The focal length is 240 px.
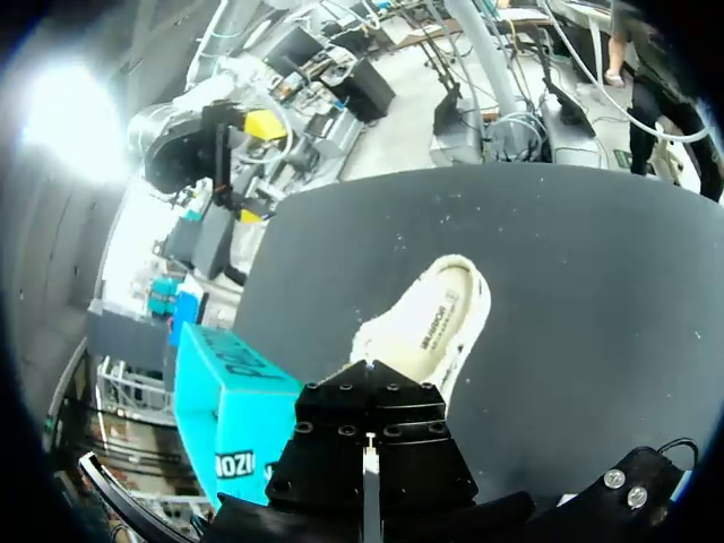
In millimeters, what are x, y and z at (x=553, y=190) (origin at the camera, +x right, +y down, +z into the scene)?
(234, -111, 221)

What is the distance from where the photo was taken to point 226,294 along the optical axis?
1.189 m

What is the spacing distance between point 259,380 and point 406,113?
2.117m

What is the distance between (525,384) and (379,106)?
7.437 feet

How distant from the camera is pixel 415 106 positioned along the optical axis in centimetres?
164.1

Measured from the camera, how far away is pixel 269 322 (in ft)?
1.593

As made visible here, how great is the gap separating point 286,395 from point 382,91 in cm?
242.7

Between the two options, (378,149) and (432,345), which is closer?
(432,345)

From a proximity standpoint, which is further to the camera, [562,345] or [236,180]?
[236,180]

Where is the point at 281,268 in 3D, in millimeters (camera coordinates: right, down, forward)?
(-200, -22, 523)

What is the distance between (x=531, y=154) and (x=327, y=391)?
1.160 metres

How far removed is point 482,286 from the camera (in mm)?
220

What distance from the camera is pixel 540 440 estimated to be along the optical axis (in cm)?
15.3

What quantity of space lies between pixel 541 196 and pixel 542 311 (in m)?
0.146

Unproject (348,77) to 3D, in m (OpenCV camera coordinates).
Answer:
(-0.162, -1.653, 1.454)

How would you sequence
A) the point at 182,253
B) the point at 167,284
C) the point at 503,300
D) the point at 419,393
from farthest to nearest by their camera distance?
the point at 182,253
the point at 167,284
the point at 503,300
the point at 419,393

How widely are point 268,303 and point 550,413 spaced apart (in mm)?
547

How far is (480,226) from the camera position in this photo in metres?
0.275

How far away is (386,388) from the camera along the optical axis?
84 mm

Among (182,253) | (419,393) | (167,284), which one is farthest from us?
(182,253)

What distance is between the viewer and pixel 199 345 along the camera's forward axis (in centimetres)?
34.7

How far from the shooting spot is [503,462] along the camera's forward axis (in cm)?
16.6
